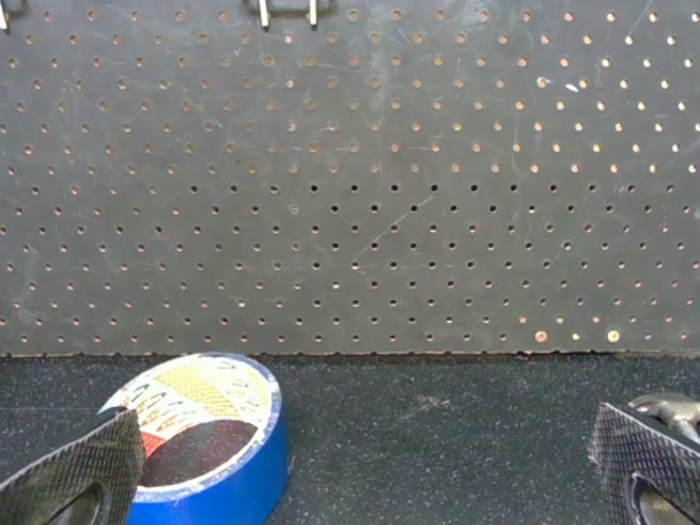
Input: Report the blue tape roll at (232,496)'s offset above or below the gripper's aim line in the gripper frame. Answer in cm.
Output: For the arm to point straight at the blue tape roll at (232,496), its up/down shift in the gripper's frame is 11.5 centimeters down.
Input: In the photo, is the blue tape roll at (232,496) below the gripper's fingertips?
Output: Yep.
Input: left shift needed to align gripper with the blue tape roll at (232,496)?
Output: Yep.
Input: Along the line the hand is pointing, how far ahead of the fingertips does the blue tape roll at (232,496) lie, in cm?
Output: Along the tool axis, the blue tape roll at (232,496) sits beyond the tool tip by 6.3 centimeters.
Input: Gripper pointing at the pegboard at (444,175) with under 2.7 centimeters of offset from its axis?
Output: Nope.
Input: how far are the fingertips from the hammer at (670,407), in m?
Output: Measured from the fingertips, the hammer at (670,407) is 0.254 meters away.
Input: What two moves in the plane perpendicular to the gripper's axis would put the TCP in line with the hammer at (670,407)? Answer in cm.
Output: In gripper coordinates, pointing the fingers straight at the hammer at (670,407) calls for a shift of 17.3 centimeters right and 12.9 centimeters down.
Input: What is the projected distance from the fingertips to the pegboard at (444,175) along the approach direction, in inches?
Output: The approach depth from the fingertips to the pegboard at (444,175) is about 8.7 inches.
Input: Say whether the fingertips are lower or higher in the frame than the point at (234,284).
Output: In the frame, the fingertips appear lower than the point at (234,284).
